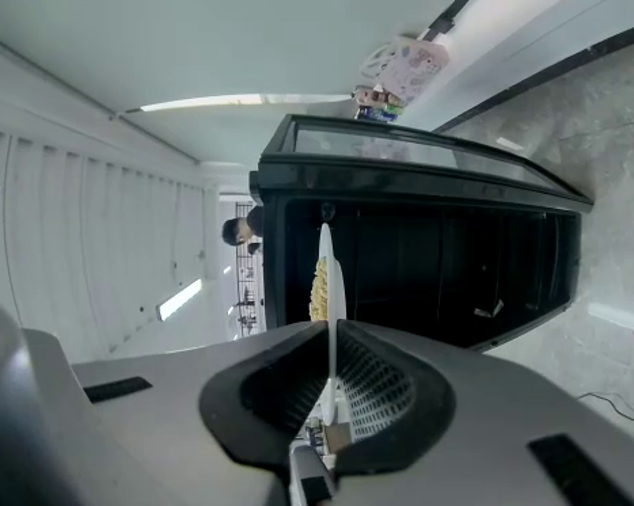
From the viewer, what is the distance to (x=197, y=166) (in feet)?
10.734

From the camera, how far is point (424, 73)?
2.296ft

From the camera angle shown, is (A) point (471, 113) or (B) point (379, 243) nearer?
(B) point (379, 243)

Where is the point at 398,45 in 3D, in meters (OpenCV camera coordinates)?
(0.363, -0.934, 0.586)

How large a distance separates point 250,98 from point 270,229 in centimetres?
171.4

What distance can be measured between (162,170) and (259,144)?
156.8 cm

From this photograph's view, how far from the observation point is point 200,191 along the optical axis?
13.648 ft

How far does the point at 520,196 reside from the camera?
0.310 meters

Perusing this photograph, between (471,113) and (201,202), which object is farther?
(201,202)

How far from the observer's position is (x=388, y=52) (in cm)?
64.7

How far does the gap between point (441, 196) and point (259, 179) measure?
0.299 m

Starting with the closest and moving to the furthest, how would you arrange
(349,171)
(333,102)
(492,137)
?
(349,171), (492,137), (333,102)

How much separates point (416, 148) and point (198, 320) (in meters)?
4.910

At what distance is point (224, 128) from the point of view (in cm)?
194.5

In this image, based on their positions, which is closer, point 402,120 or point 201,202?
point 402,120

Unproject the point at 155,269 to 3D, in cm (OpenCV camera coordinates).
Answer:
(-249.7, 33.3, 276.7)

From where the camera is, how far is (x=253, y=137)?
224.3cm

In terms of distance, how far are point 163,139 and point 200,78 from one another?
1.546 m

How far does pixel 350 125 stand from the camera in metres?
0.514

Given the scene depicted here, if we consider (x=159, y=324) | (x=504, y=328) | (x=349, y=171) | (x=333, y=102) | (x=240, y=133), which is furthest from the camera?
(x=159, y=324)

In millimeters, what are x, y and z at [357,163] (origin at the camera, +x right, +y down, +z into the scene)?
(59, -130, 272)

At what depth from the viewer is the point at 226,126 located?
190.9 centimetres

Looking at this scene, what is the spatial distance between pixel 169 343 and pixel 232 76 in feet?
12.605
